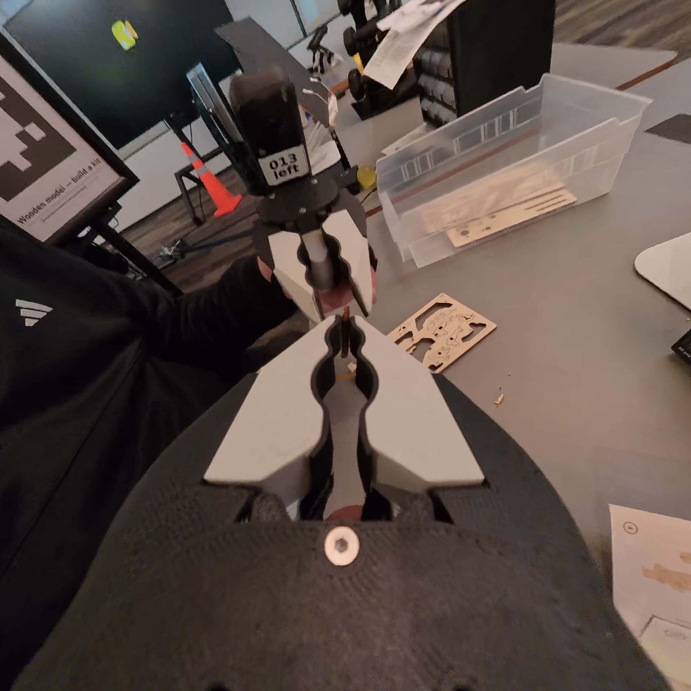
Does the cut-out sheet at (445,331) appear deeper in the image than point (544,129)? no
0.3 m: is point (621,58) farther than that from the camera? yes
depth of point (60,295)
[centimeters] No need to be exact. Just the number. 30
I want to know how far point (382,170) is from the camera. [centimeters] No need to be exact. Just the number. 52
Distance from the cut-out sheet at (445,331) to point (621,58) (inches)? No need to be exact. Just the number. 28
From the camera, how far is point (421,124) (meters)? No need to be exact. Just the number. 0.78
